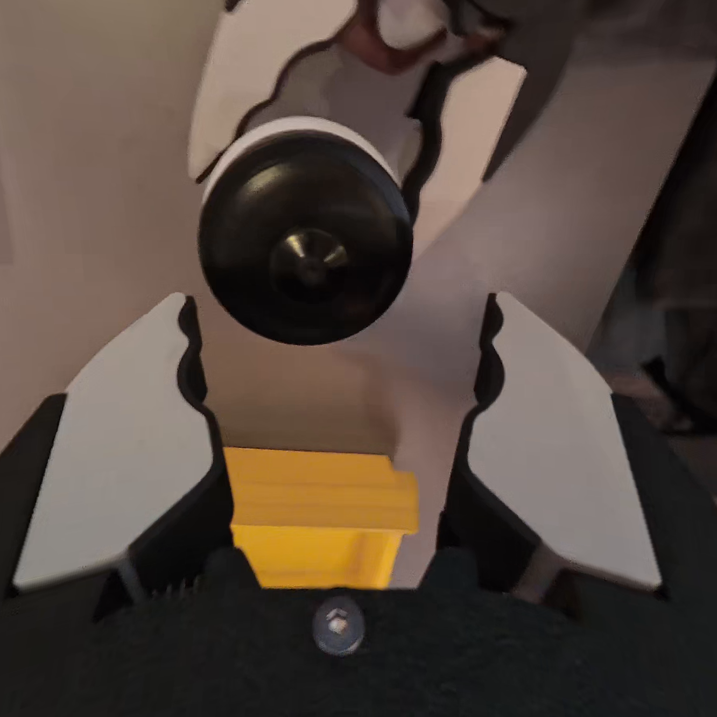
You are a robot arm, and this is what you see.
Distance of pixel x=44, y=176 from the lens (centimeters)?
Pixel x=44, y=176 sits about 28.7 centimeters away.

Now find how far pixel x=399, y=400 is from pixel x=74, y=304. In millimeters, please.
About 293 millimeters, straight-line.

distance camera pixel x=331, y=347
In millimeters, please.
The depth is 386 millimeters.

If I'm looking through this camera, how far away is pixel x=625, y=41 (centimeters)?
About 28.8 centimeters.

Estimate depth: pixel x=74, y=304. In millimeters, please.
337 millimeters, roughly.

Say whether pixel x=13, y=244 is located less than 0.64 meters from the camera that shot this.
yep

